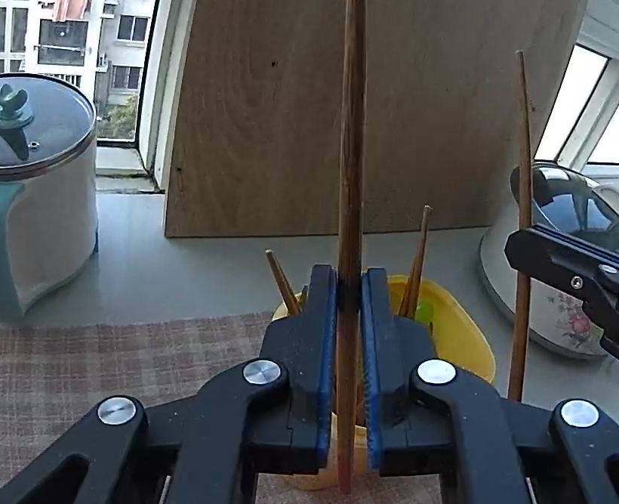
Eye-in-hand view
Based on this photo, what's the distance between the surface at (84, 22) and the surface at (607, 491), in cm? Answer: 56.5 centimetres.
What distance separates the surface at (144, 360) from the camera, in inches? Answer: 15.0 inches.
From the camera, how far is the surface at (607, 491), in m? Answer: 0.051 metres.
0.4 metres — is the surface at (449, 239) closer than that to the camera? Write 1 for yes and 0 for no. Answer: 0
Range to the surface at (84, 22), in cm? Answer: 43.5 centimetres.
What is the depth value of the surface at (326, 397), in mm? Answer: 80 millimetres.
